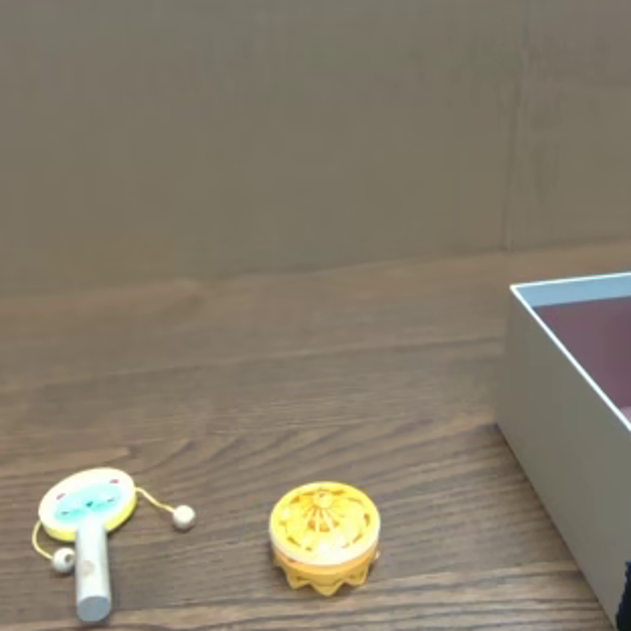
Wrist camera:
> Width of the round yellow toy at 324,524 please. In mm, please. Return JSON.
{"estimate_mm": 48}
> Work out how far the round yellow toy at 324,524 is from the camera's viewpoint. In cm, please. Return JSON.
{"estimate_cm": 30.5}
